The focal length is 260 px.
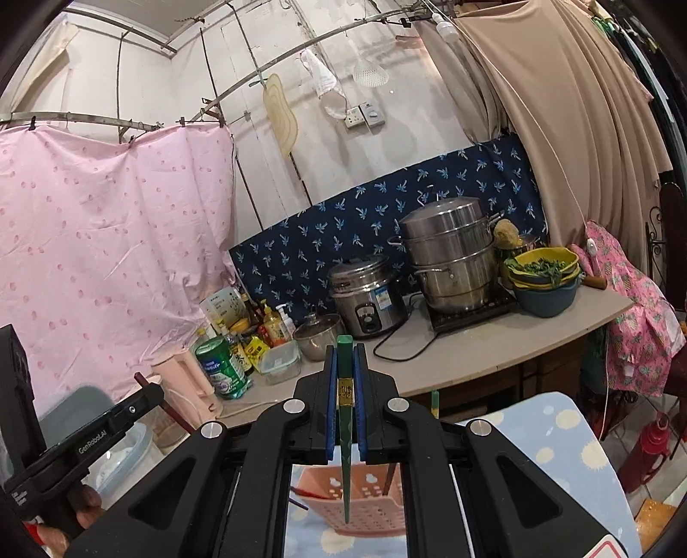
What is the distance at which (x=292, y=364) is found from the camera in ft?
2.736

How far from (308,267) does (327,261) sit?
0.101 meters

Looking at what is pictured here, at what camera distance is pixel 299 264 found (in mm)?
1199

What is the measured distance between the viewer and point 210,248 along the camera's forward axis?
106.2 cm

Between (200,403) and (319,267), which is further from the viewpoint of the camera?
(319,267)

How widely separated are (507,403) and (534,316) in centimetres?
32.7

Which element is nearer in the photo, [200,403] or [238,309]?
[200,403]

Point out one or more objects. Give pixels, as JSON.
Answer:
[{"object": "blue dotted tablecloth", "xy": [567, 451]}, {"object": "green chopstick", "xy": [345, 429]}]

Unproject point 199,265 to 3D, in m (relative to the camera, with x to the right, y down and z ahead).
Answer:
(-0.626, -0.101, 1.019)

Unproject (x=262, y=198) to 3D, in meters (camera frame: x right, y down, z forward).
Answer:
(-0.412, -0.450, 1.227)

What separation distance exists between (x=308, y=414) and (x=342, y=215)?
1.056 metres

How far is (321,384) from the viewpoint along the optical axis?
9.7 cm

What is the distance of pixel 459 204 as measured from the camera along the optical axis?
2.160 ft

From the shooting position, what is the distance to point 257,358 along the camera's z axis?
1.007 meters

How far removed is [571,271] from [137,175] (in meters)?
1.524

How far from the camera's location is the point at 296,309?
1.318 m

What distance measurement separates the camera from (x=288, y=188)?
1.195 meters

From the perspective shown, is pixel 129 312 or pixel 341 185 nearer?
pixel 129 312
